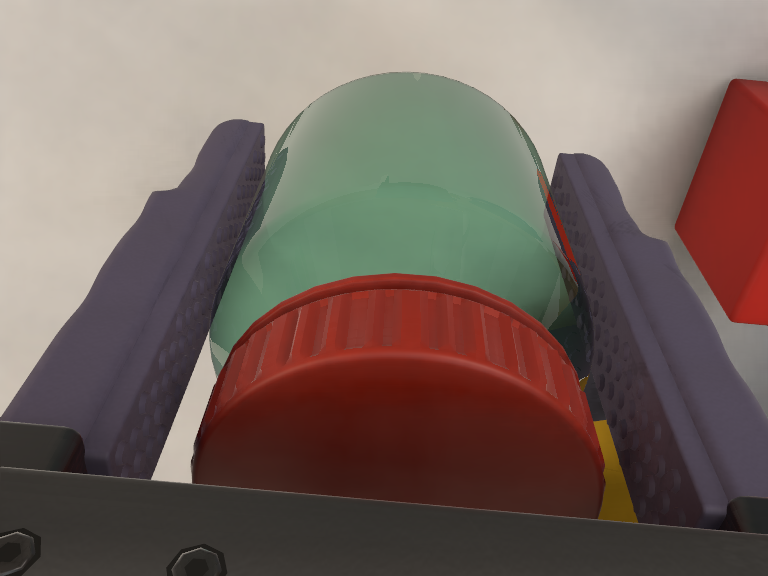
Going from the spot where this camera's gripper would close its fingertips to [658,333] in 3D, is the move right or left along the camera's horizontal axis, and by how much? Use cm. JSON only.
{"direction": "right", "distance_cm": 3.6}

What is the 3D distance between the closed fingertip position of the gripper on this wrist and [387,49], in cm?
8.5

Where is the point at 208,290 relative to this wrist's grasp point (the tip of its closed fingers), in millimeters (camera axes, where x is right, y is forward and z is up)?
(-36, -46, -29)

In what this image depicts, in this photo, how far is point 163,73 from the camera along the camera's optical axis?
9.48 inches

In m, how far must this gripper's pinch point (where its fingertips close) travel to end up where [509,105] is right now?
0.094

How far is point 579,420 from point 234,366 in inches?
1.80

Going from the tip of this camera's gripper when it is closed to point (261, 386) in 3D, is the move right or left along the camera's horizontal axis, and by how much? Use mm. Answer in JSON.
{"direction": "left", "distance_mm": 21}

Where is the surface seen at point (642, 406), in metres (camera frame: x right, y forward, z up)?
(0.037, 0.100, -0.017)

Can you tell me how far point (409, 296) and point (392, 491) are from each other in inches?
1.09

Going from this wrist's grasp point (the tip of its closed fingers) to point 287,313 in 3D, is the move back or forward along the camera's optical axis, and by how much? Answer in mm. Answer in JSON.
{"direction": "back", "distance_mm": 73}

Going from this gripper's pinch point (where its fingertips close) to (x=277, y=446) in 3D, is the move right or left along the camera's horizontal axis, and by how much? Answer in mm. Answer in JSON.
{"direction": "left", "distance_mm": 20}

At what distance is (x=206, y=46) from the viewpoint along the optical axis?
23.5 centimetres

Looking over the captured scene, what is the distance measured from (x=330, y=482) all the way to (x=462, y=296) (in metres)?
0.031

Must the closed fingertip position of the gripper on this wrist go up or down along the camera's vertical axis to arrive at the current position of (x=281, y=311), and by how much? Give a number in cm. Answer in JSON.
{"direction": "down", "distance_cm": 3.2}

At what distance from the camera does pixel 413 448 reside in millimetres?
90

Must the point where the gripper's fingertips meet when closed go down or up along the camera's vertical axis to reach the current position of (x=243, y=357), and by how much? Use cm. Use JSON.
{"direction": "down", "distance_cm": 3.8}

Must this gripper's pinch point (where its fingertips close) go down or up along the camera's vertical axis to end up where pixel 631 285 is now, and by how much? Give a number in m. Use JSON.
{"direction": "down", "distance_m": 0.028}

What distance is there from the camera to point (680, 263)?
0.279 m

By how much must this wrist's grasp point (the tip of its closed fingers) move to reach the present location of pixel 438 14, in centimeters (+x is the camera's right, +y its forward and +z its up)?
(1.2, 6.1, 6.1)

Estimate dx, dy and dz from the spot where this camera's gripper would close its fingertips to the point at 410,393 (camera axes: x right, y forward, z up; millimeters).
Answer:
(-3, -81, -41)
